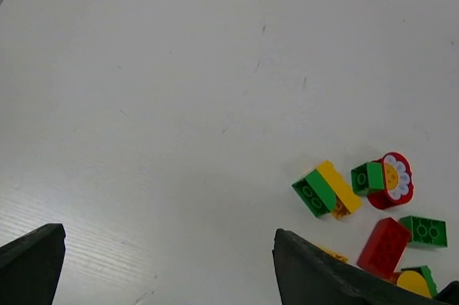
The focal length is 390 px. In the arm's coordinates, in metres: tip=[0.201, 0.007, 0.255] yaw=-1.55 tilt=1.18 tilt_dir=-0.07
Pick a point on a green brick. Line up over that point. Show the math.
Green brick: at (366, 177)
Where the gripper would land: (123, 280)
Offset right in the picture ≈ 0.267 m
Offset up in the picture ≈ 0.118 m
Picture right, in the arm's axes = (cos(yaw), sin(yaw)) = (cos(-1.55), sin(-1.55)) = (0.021, -1.000)
Picture up, in the arm's axes = (-sin(yaw), cos(yaw)) = (1.000, 0.021)
Move = offset right × picture right + offset up × picture up = 0.267 × (0.021, -1.000) + 0.118 × (1.000, 0.021) = (0.124, -0.265) m
Goal = tip + move = (0.201, 0.007) + (0.124, -0.265) = (0.325, -0.258) m
Length of the move = √(0.124² + (-0.265)²) = 0.293 m
Already lined up (within 0.02 m)? 0.293 ≥ 0.02, so no
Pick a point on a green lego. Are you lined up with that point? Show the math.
Green lego: at (312, 187)
Where the gripper would land: (123, 280)
Offset right in the picture ≈ 0.194 m
Offset up in the picture ≈ 0.100 m
Picture right, in the arm's axes = (cos(yaw), sin(yaw)) = (cos(-1.55), sin(-1.55)) = (0.021, -1.000)
Picture up, in the arm's axes = (-sin(yaw), cos(yaw)) = (1.000, 0.021)
Move = offset right × picture right + offset up × picture up = 0.194 × (0.021, -1.000) + 0.100 × (1.000, 0.021) = (0.104, -0.192) m
Goal = tip + move = (0.201, 0.007) + (0.104, -0.192) = (0.305, -0.185) m
Length of the move = √(0.104² + (-0.192)²) = 0.218 m
Lined up (within 0.02 m)? 0.218 ≥ 0.02, so no
